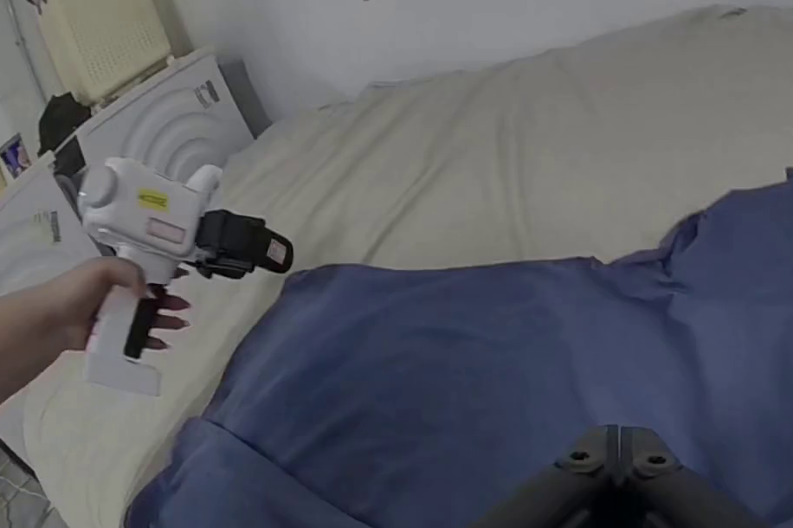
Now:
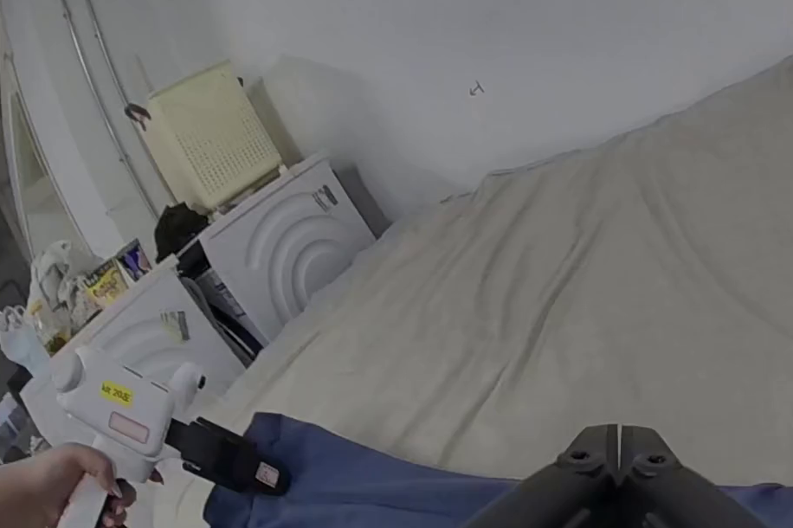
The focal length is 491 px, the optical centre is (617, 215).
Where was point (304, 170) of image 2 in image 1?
[189, 64]
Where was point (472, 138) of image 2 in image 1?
[359, 45]
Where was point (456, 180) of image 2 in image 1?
[339, 87]
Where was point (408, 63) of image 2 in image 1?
out of view
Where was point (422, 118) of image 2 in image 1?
[312, 18]
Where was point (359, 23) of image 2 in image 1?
out of view
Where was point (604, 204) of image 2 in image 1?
[461, 138]
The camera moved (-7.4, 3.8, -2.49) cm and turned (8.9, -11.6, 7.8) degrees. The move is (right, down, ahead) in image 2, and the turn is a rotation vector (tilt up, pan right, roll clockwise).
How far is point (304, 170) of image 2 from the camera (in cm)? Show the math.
Match in image 1: (189, 64)
Lens distortion: too large to triangulate
Estimated depth ≈ 136.3 cm
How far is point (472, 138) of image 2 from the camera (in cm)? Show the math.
Match in image 1: (359, 45)
Lens distortion: too large to triangulate
Estimated depth ≈ 141.6 cm
